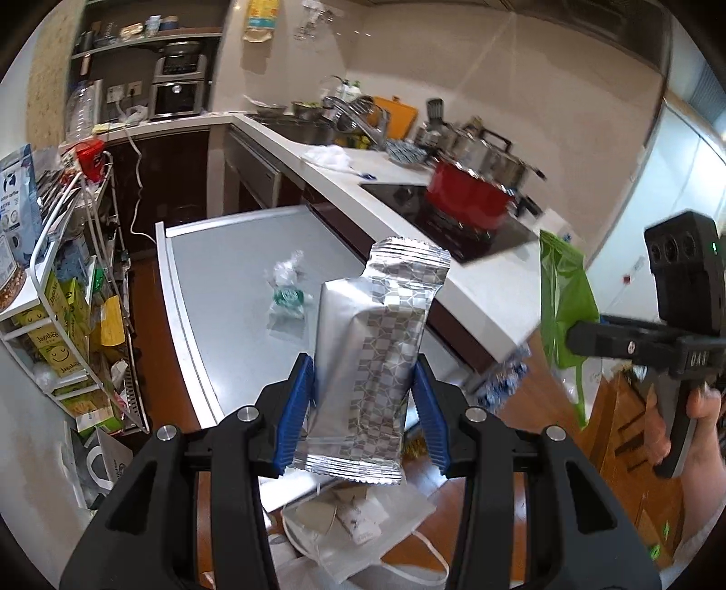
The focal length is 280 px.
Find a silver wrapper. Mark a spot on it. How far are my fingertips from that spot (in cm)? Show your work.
Where the fingertips would meet: at (359, 369), depth ≈ 13.1 cm
Silver wrapper: at (371, 318), depth ≈ 10.3 cm
Forward = object depth − fingertip depth = 10.3 − 13.1 = -2.8 cm
Right of the fingertips ≈ 0.5 cm
Down from the fingertips ≈ -2.7 cm
Straight-line distance = √(forward² + right² + down²) = √((-2.8)² + 0.5² + (-2.7)²) = 3.9 cm
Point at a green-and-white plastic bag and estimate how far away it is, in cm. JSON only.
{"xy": [568, 302], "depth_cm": 12.1}
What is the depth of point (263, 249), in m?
0.520
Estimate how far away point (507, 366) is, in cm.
107.8
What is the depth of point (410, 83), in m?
0.959
